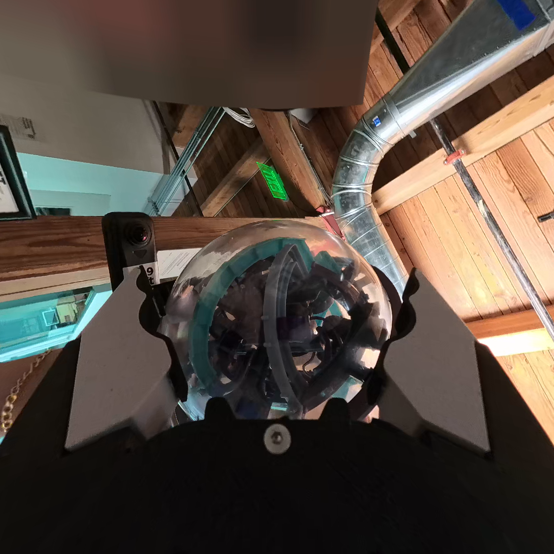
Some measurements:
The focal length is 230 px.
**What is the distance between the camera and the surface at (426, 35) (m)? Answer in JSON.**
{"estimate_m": 1.735}

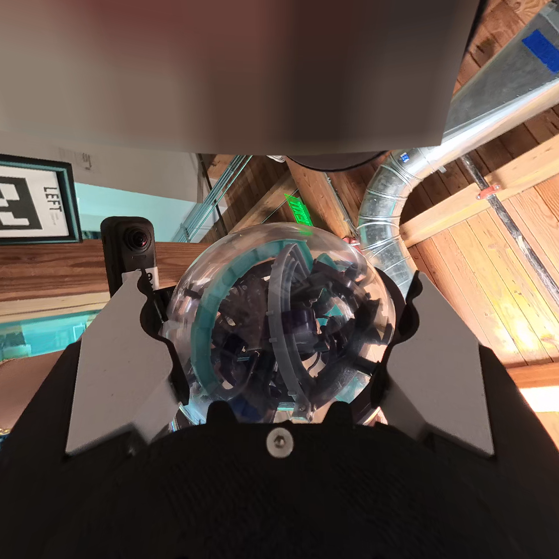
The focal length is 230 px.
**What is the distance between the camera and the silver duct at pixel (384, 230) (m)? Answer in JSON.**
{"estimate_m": 1.491}

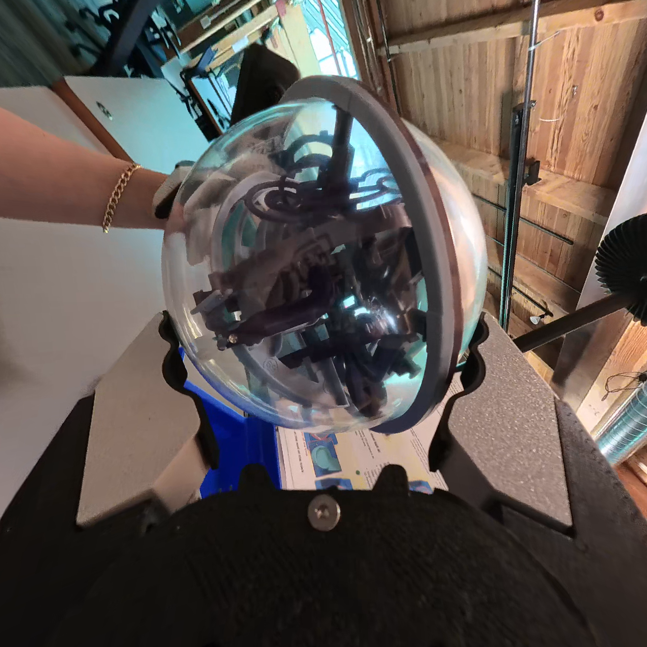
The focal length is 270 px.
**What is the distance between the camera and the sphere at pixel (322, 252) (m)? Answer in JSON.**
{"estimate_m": 0.093}

